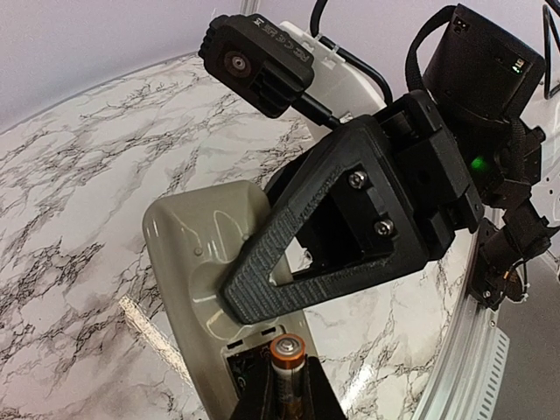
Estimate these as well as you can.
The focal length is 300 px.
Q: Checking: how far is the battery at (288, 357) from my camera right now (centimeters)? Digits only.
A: 7.9
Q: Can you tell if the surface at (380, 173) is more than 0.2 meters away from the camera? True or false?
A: false
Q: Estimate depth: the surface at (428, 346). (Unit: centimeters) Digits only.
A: 31.0
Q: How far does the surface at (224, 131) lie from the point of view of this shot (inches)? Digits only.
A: 17.6
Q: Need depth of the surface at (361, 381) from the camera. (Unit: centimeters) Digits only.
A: 26.8
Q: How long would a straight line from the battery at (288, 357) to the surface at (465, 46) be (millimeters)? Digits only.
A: 166
